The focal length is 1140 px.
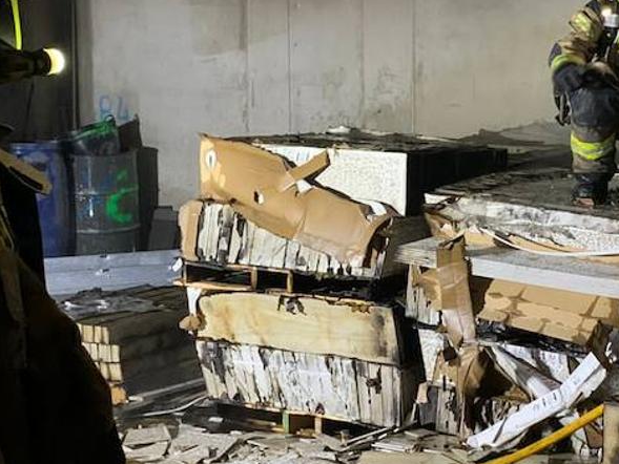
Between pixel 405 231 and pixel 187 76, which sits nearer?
pixel 405 231

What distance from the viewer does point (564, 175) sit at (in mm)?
5164

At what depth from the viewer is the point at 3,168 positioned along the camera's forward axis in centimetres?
192

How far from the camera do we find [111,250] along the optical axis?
8151mm

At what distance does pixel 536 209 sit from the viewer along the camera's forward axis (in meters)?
4.37

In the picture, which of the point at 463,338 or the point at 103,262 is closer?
the point at 463,338

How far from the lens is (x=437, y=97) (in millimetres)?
7080

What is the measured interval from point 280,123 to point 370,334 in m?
3.35

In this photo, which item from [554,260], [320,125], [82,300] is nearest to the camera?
[554,260]

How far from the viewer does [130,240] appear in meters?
8.27

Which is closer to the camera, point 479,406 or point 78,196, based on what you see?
point 479,406

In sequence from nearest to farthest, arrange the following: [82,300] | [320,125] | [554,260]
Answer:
[554,260]
[82,300]
[320,125]

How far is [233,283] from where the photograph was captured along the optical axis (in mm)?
5075

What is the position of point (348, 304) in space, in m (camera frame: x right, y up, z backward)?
(0.16, -0.30, -4.70)

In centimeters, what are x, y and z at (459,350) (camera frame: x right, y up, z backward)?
(60, -48, -455)

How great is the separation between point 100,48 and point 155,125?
2.47ft

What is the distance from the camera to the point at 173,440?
490 centimetres

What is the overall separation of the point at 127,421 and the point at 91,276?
1.42m

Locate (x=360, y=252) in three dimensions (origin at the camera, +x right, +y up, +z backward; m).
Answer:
(0.21, -0.08, -4.68)

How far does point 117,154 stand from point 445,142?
3334 millimetres

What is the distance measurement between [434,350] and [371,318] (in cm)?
29

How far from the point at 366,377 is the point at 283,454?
1.53 ft

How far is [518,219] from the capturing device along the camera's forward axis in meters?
4.42
